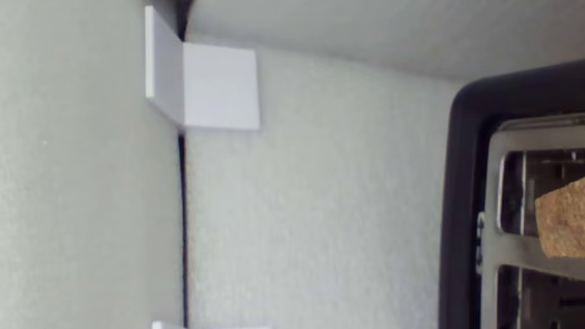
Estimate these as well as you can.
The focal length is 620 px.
The difference in camera distance, the surface at 259,46 minus the surface at 151,48, is 10.1cm.
In this image, the depth of the surface at 277,292 is roughly 53.0cm.
From the lens, the surface at 271,189 is about 56.2cm away.
The camera sees the surface at 382,202 at a depth of 60.3cm.
The camera sees the surface at 254,188 at a depth of 55.7cm.
